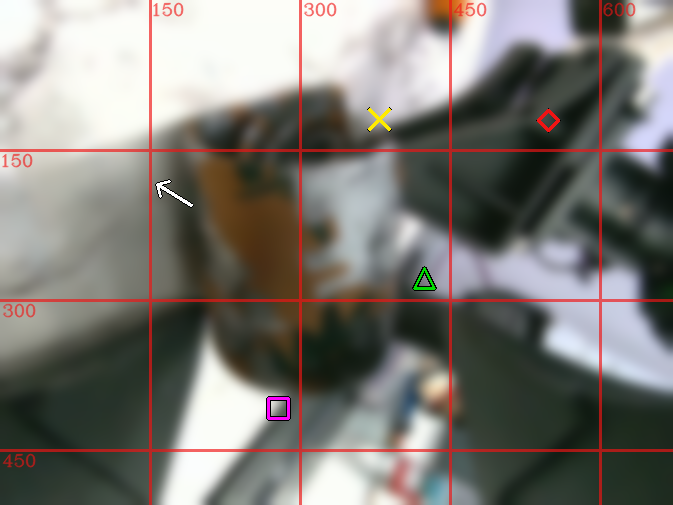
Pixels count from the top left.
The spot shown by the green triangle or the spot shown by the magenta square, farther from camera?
I think the spot shown by the green triangle.
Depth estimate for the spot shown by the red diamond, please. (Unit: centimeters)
Around 17.3 cm.
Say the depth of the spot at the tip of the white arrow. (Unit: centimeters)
About 11.9 cm.
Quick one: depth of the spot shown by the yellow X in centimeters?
Looks like 26.8 cm.
